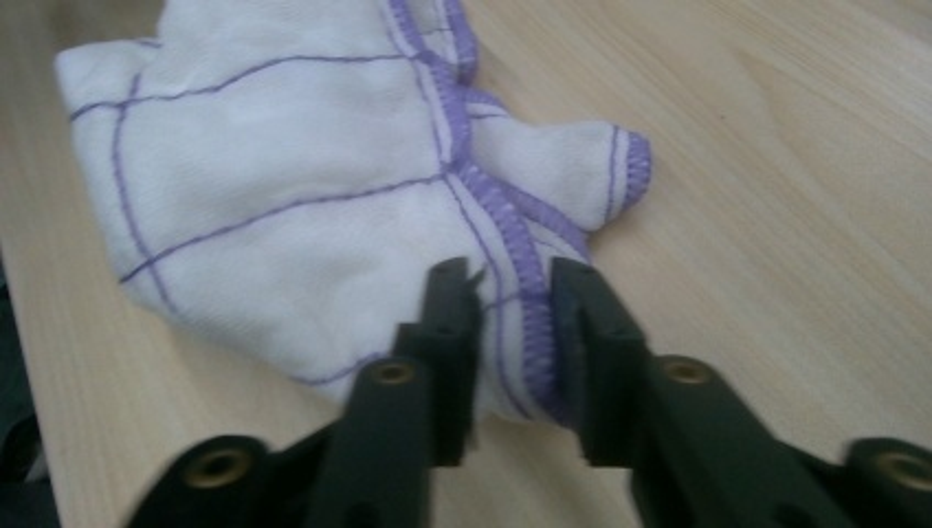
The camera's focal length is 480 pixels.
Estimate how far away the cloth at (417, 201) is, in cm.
12.4
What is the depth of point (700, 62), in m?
0.161
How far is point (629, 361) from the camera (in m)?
0.071
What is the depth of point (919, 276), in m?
0.125
